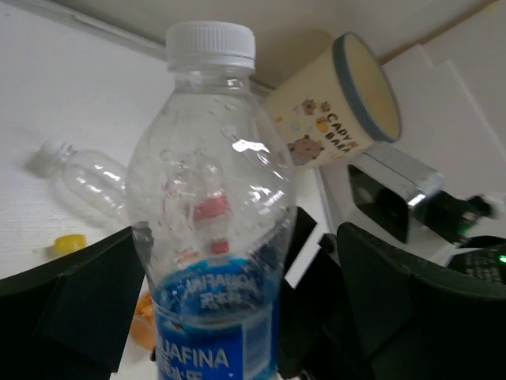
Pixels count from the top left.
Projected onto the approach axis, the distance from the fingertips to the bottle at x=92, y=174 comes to 204 millimetres.
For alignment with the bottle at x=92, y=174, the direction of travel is left.
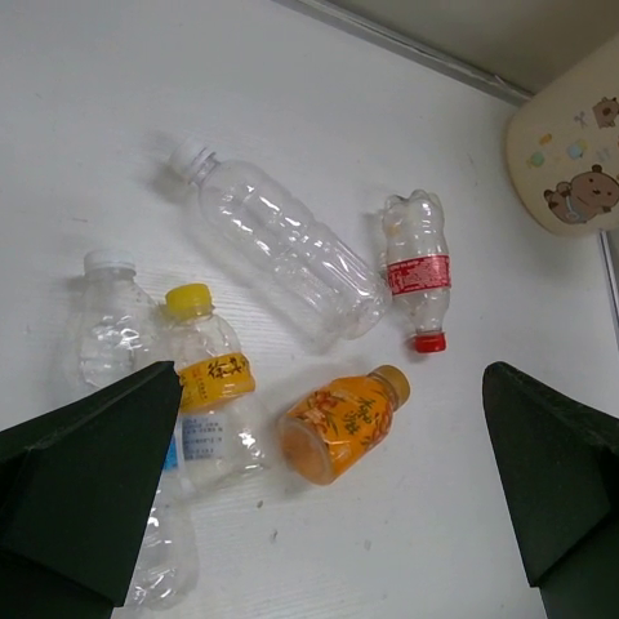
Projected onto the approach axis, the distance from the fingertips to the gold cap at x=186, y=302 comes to 156 millimetres.
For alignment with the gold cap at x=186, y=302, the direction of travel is left.
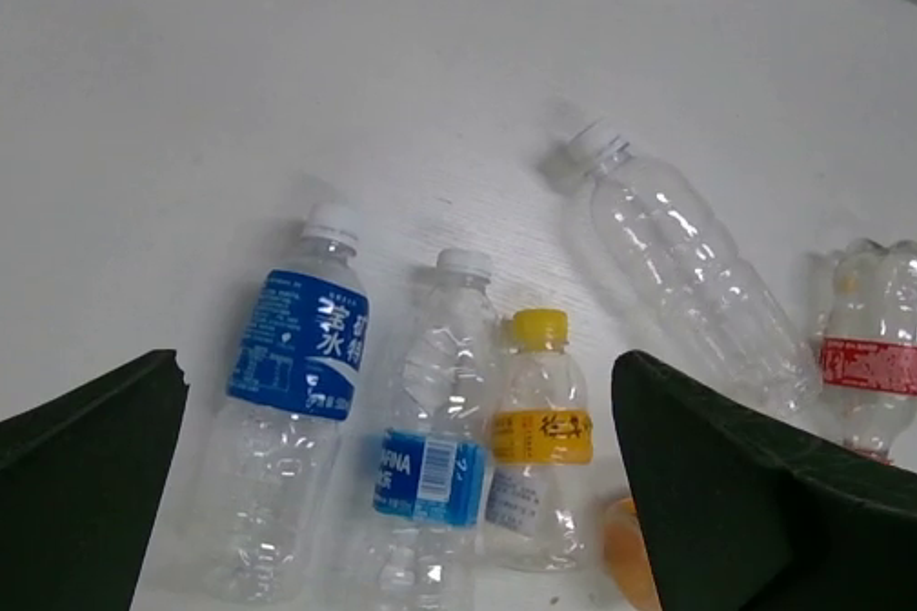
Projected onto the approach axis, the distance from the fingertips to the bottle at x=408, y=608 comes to 32 millimetres.
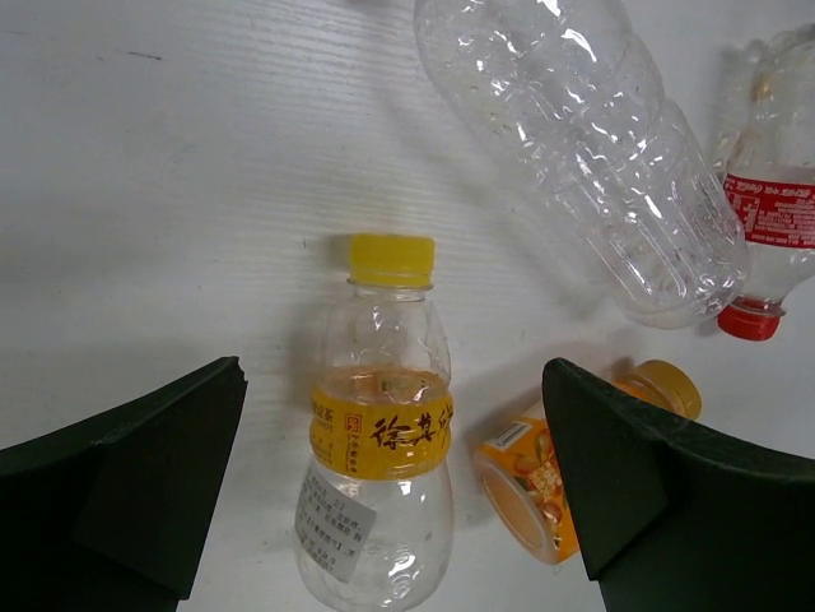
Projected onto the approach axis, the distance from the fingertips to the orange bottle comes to 7 millimetres.
